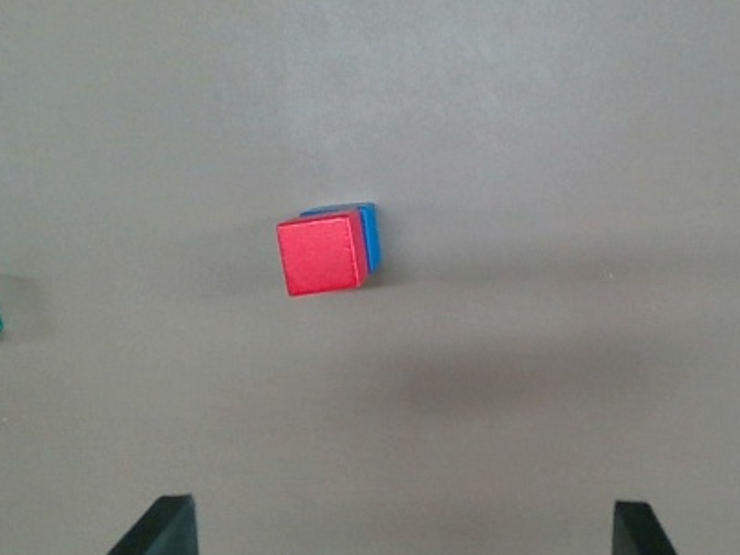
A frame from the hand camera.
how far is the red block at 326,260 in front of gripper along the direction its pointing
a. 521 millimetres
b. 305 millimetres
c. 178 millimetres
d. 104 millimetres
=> b
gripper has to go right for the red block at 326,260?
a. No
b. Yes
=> a
